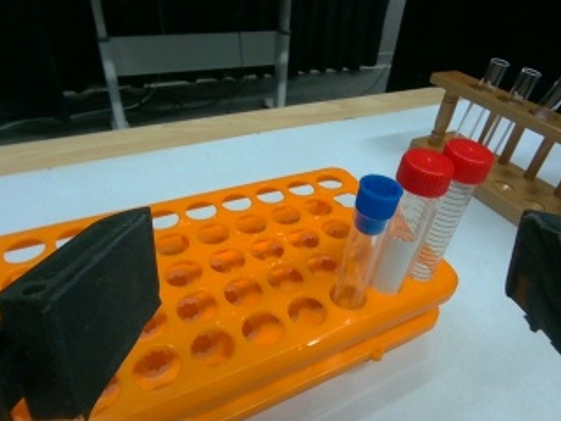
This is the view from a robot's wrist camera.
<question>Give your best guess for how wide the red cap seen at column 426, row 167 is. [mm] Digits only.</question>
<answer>20</answer>
